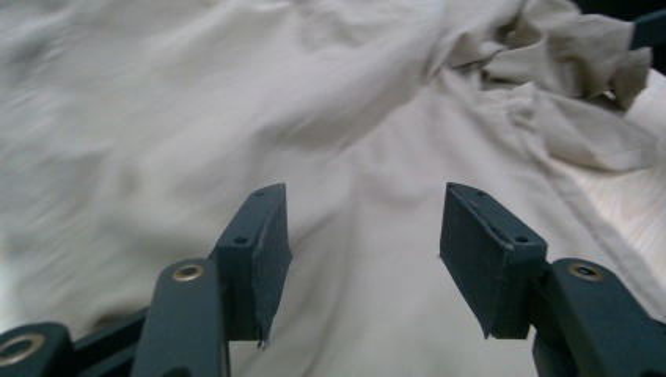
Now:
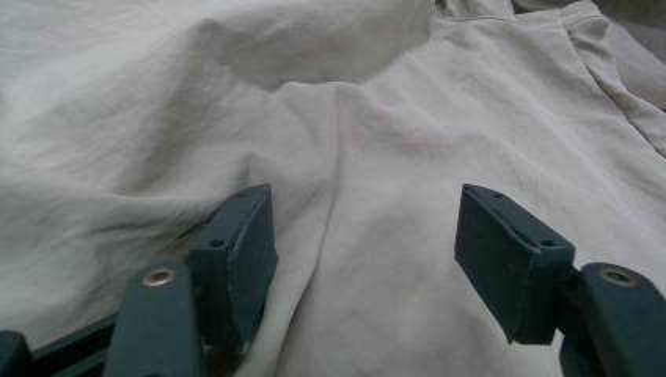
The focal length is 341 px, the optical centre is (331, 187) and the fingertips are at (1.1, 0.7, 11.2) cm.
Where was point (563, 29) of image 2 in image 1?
[503, 111]
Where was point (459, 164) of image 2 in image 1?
[424, 210]
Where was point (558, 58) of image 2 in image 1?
[499, 132]
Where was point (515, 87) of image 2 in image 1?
[469, 149]
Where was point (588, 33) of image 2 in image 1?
[521, 115]
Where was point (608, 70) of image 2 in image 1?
[535, 141]
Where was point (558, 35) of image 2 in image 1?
[499, 116]
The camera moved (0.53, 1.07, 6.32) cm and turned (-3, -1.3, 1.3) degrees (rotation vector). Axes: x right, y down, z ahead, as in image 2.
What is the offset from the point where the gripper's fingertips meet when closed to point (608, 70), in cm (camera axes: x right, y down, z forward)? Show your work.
In image 1: (535, 141)
Lens distortion: small
Corrected for the turn = (535, 141) rotated by (3, 1.3, -1.3) degrees = (546, 117)
Parallax in x = 546 - 608 = -62 px
Pixels from centre = 546 - 331 = 215 px
Depth = (focal length · move right - pixels from centre · move ahead) / parallax = (341 · 0.53 - 215 · 6.32) / (-62) = (180.73 - 1358.8) / (-62) = -1178.07 / (-62) = 19.0 cm
Right of the camera ≈ 15.6 cm
Down from the camera ≈ -6.6 cm
Offset = (right, down, depth) - fingertips = (15.6, -6.6, 19.0) - (1.1, 0.7, 11.2) = (14.5, -7.3, 7.8) cm
Would the fingertips close on that exact spot? no
